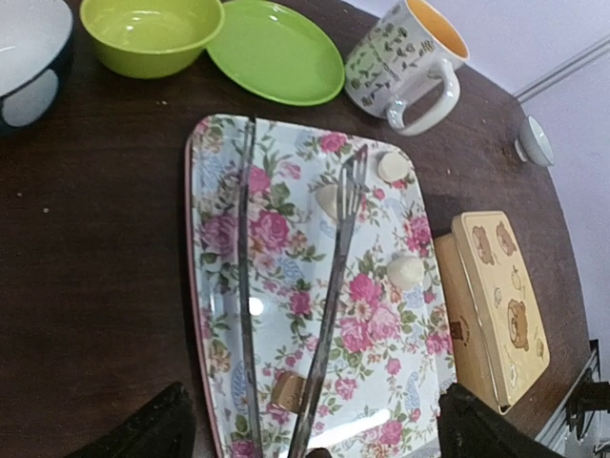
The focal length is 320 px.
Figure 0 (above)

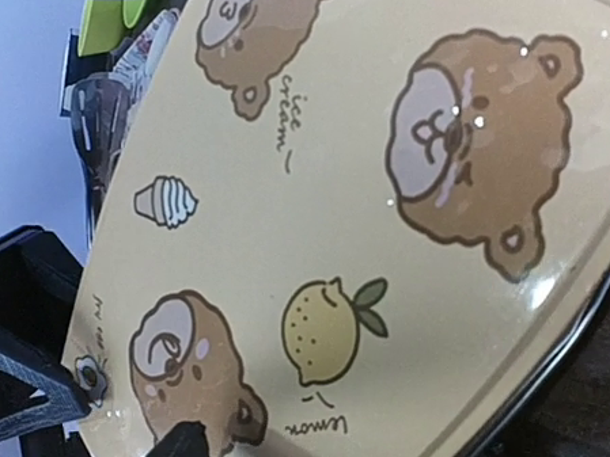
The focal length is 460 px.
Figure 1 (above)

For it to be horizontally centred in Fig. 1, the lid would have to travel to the left.
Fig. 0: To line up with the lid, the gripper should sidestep right.
